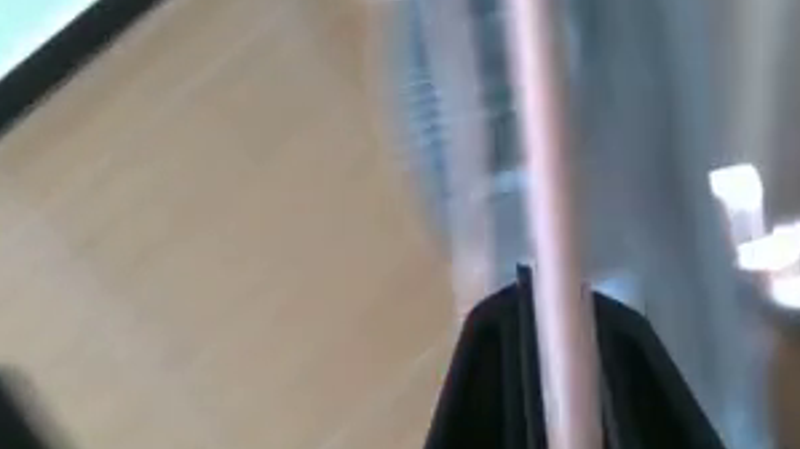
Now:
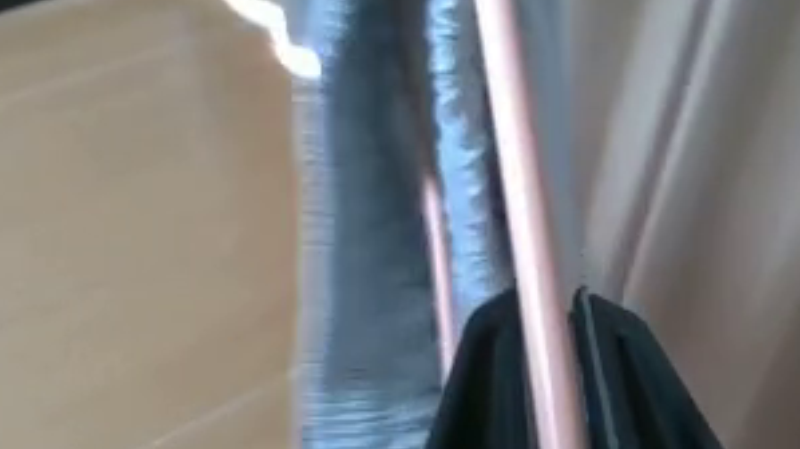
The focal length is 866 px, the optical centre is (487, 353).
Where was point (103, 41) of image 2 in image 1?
[219, 27]
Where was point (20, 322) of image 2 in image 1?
[234, 314]
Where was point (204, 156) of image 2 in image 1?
[343, 107]
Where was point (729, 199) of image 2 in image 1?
out of view
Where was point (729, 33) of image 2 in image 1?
out of view
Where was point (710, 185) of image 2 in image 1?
out of view
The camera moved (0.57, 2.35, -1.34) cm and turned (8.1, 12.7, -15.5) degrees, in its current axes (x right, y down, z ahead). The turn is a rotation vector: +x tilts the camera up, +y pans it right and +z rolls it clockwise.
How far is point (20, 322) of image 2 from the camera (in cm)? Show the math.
Same point in image 1: (234, 314)
Lens distortion: small
Without the rotation = (234, 314) rotated by (-8.1, -12.7, 15.5) degrees = (15, 338)
Shift in y = 338 - 322 = 16 px
Pixels from centre = 338 - 353 = -15 px
Depth = (focal length · move down - pixels from centre · move ahead) / shift = (866 · 2.35 - (-15) · (-1.34)) / 16 = (2035.1 - 20.1) / 16 = 2015 / 16 = 125.9 cm
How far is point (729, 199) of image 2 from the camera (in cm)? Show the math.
Same point in image 1: out of view, so can't triangulate
Estimated depth ≈ 81.6 cm
